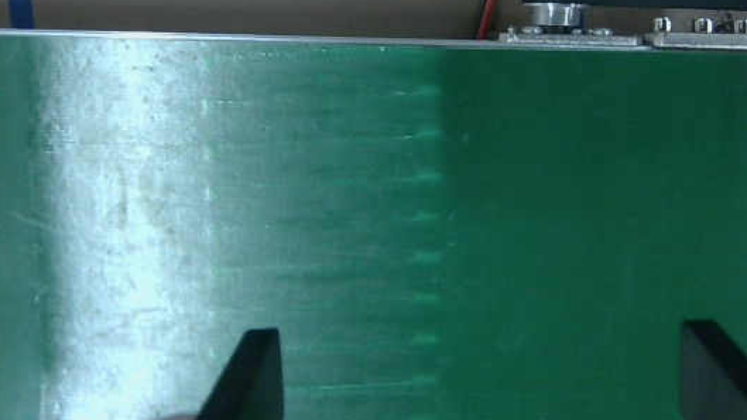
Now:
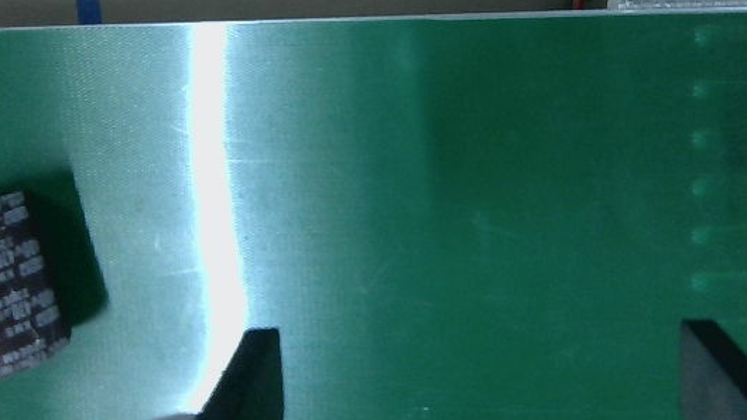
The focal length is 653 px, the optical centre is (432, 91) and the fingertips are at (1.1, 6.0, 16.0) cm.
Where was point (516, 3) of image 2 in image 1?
[428, 28]
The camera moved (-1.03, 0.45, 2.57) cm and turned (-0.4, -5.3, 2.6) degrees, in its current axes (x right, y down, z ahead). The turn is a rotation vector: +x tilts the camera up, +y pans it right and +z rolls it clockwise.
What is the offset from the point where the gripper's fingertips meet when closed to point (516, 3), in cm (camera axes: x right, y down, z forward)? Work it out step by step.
Same point in image 1: (428, 28)
Lens distortion: small
Corrected for the turn = (428, 28) rotated by (0.4, 5.3, -2.6) degrees = (486, 22)
Disparity in x = 486 - 516 = -30 px
Pixels from centre = 486 - 432 = 54 px
Depth = (focal length × move right - pixels from centre × move ahead) / disparity = (653 × (-1.03) - 54 × 2.57) / (-30) = (-672.59 - 138.78) / (-30) = -811.37 / (-30) = 27.0 cm
Right of the camera = (x - centre x) × depth / focal length = (516 - 432) × 27.0 / 653 = 3.5 cm
Down from the camera = (y - centre y) × depth / focal length = (3 - 91) × 27.0 / 653 = -3.6 cm
From the fingertips = (right, down, depth) - fingertips = (3.5, -3.6, 27.0) - (1.1, 6.0, 16.0) = (2.4, -9.6, 11.0) cm
Between the fingers? no
